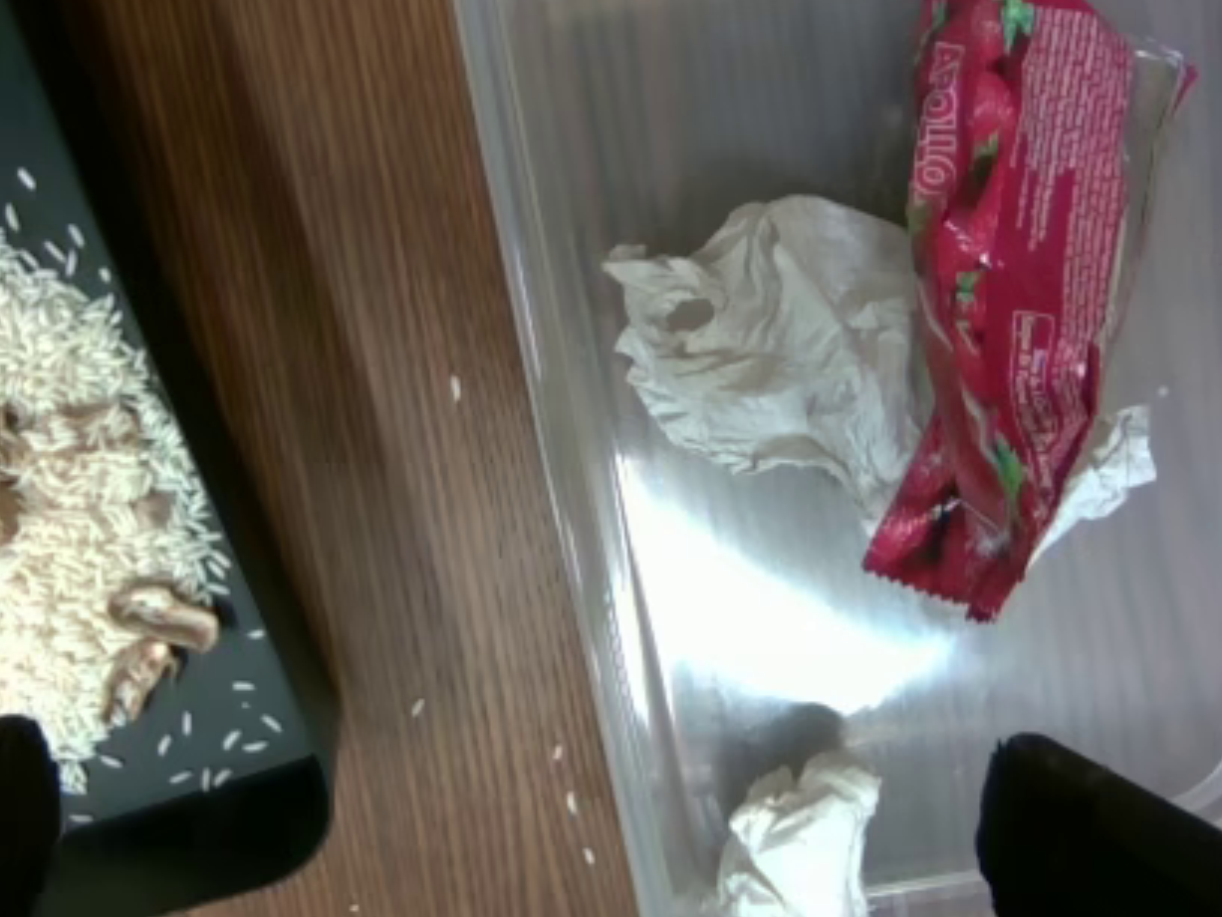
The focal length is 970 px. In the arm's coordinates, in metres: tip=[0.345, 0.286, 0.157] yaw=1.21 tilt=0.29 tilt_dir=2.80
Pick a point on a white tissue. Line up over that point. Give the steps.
White tissue: at (796, 849)
Going straight down, the gripper lands at: (523, 457)
Gap right in the picture ≈ 0.068 m
Gap up in the picture ≈ -0.092 m
Picture right, in the arm's axes = (cos(yaw), sin(yaw)) = (cos(1.21), sin(1.21)) = (0.353, 0.936)
Picture up, in the arm's axes = (-sin(yaw), cos(yaw)) = (-0.936, 0.353)
Move = gap right × picture right + gap up × picture up = 0.068 × (0.353, 0.936) + (-0.092) × (-0.936, 0.353) = (0.110, 0.031) m
Goal = tip + move = (0.345, 0.286) + (0.110, 0.031) = (0.455, 0.317) m
Distance to move = √(0.110² + 0.031²) = 0.114 m
Lined up already (within 0.02 m)? 0.114 ≥ 0.02, so no
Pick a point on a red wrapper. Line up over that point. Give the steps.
Red wrapper: at (1047, 97)
Going straight down, the gripper lands at: (523, 457)
Gap right in the picture ≈ 0.104 m
Gap up in the picture ≈ 0.084 m
Picture right, in the arm's axes = (cos(yaw), sin(yaw)) = (cos(1.21), sin(1.21)) = (0.353, 0.936)
Picture up, in the arm's axes = (-sin(yaw), cos(yaw)) = (-0.936, 0.353)
Move = gap right × picture right + gap up × picture up = 0.104 × (0.353, 0.936) + 0.084 × (-0.936, 0.353) = (-0.042, 0.127) m
Goal = tip + move = (0.345, 0.286) + (-0.042, 0.127) = (0.303, 0.413) m
Distance to move = √((-0.042)² + 0.127²) = 0.134 m
Lined up already (within 0.02 m)? 0.134 ≥ 0.02, so no
